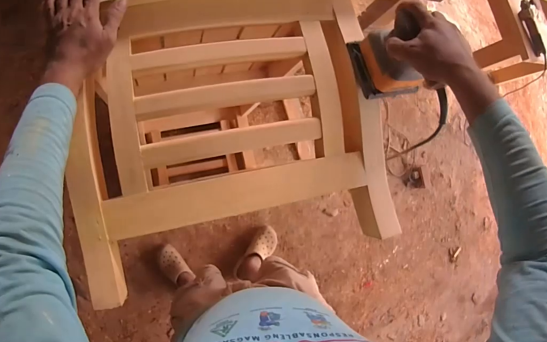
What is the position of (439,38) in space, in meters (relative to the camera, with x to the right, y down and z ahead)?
(0.206, -0.167, 0.348)

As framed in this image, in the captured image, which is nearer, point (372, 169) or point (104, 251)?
point (104, 251)

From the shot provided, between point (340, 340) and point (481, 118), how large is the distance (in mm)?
291

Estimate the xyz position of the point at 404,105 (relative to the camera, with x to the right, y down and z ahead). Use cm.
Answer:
(71.6, -36.2, 168.6)

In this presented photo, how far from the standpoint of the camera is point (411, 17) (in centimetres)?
38.5

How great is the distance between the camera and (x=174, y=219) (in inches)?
17.56

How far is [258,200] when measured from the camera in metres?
0.473

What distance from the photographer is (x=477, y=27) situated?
199.0 cm

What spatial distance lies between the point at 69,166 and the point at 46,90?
0.115 meters

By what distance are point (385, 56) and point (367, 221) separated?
0.266 meters

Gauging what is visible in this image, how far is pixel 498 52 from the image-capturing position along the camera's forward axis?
1.192 m

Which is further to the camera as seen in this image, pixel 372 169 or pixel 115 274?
pixel 372 169

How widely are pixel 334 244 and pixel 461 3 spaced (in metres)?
1.982

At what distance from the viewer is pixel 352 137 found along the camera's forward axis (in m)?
0.532

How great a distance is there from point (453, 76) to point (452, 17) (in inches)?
78.39

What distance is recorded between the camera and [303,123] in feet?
1.582

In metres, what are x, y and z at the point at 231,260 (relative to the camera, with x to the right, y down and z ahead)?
(-0.195, 0.408, 1.461)

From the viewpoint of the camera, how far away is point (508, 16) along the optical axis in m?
1.070

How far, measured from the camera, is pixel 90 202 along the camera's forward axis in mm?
394

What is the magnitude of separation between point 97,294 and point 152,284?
104.5 centimetres
